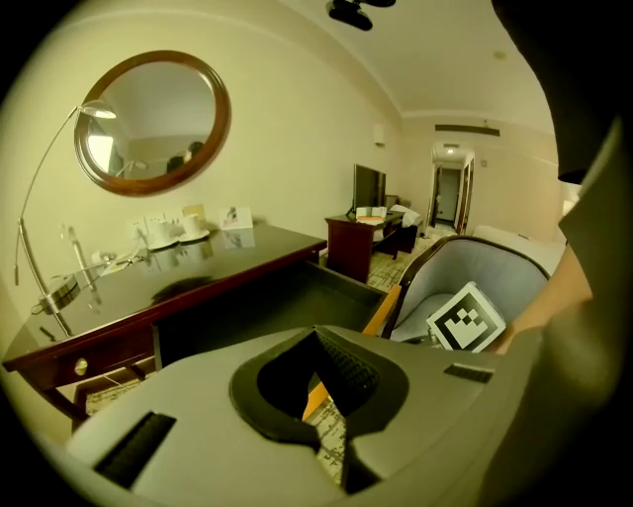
Q: Please compare point (313, 242) and the glossy dark desk at pixel (197, 266) and say which is nearer to the camera.
a. the glossy dark desk at pixel (197, 266)
b. point (313, 242)
A: a
Q: Work out how far the glossy dark desk at pixel (197, 266) is from point (405, 190).
a. 3645 mm
b. 7466 mm
A: a
Q: What's the depth to point (280, 219)?
a. 1008 mm
b. 2075 mm
A: a
Q: Of point (387, 328) and point (299, 278), which has the smaller depth?
a. point (299, 278)
b. point (387, 328)
A: a
Q: How far off is point (411, 150) from whoever took this picture?
a. 4170 mm
b. 2469 mm
c. 1462 mm
A: b
Q: Give me the depth of point (405, 190).
a. 5437 mm
b. 2818 mm
A: b
Q: Estimate the distance between the camera and point (319, 176).
a. 2030 mm
b. 1162 mm
A: b
